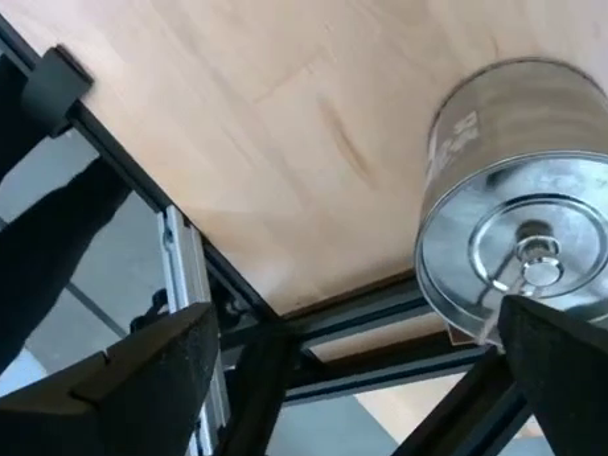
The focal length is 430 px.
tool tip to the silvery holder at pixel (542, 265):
5.9 centimeters
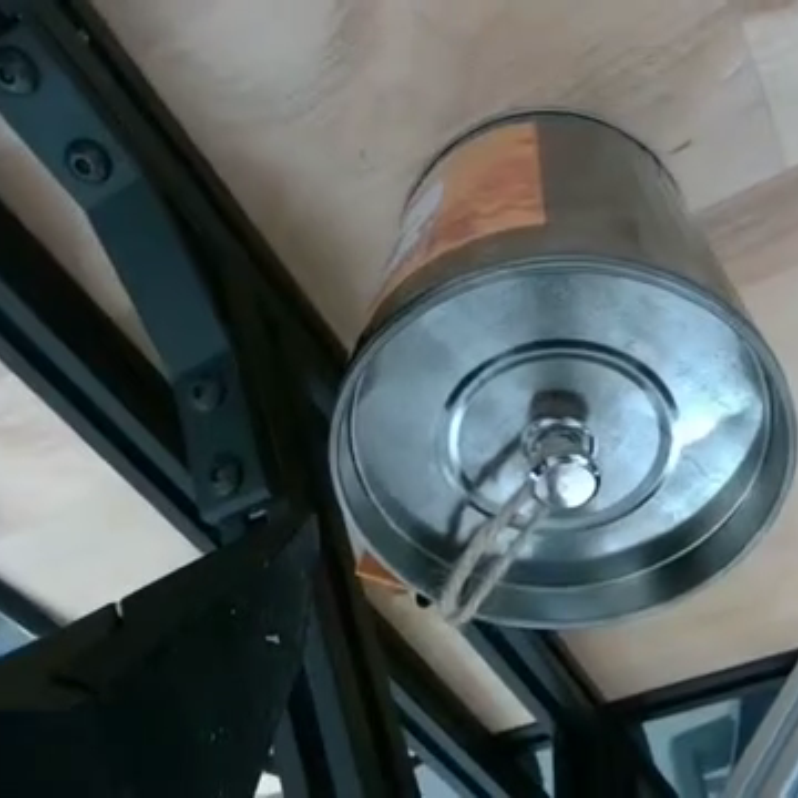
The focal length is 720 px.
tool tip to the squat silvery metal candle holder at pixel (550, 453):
1.8 centimeters
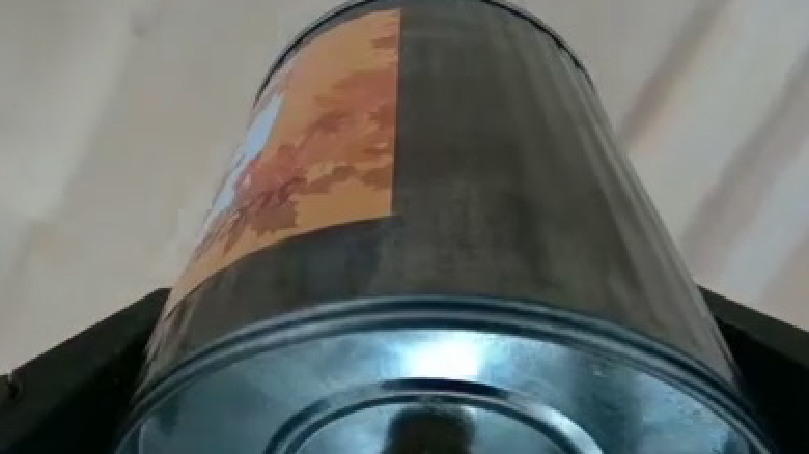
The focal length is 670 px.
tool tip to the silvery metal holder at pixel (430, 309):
5.0 centimeters
